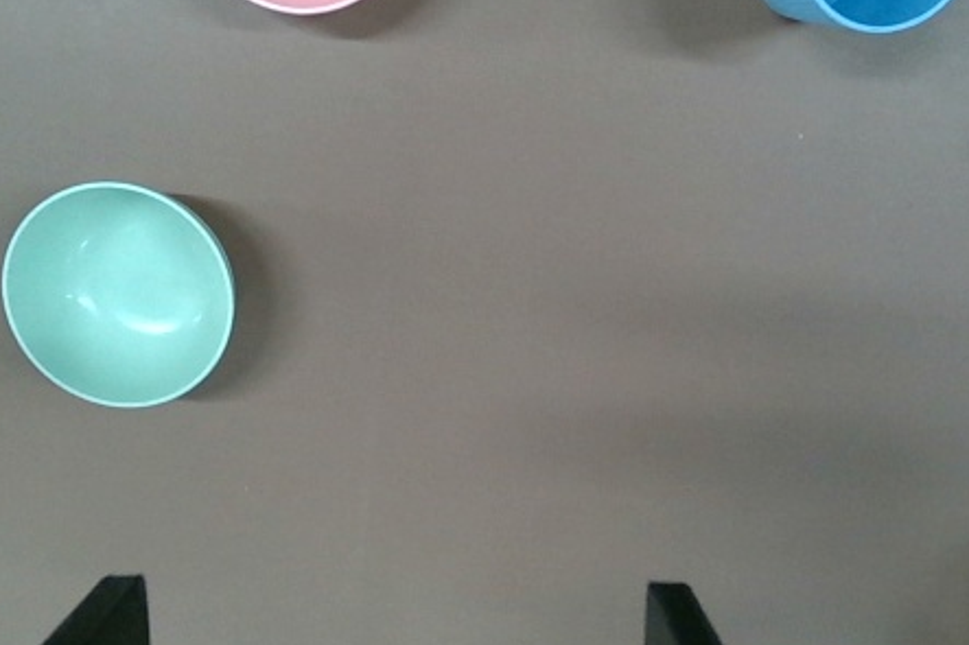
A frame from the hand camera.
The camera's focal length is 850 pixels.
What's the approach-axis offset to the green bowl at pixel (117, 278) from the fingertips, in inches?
about 15.1 inches
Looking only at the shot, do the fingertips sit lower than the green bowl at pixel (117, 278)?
yes
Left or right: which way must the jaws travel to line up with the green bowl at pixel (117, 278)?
left
